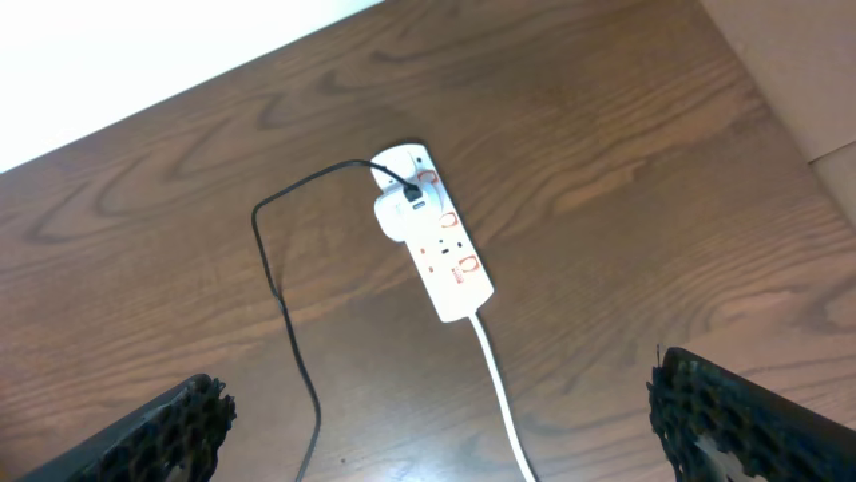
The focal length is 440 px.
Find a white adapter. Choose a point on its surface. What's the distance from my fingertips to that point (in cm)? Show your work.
Where the fingertips would meet: pixel (422, 398), depth ≈ 9.5 cm
White adapter: pixel (420, 221), depth ≈ 45.2 cm
Ahead = object depth - fingertip depth = 45.2 - 9.5 = 35.7 cm
Right of the fingertips ≈ -0.3 cm
Down from the fingertips ≈ -5.3 cm
Straight-line distance = sqrt(ahead^2 + right^2 + down^2) = sqrt(35.7^2 + (-0.3)^2 + (-5.3)^2) = 36.1 cm
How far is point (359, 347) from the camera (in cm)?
48.9
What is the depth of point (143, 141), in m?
0.564
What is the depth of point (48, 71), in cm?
47.5
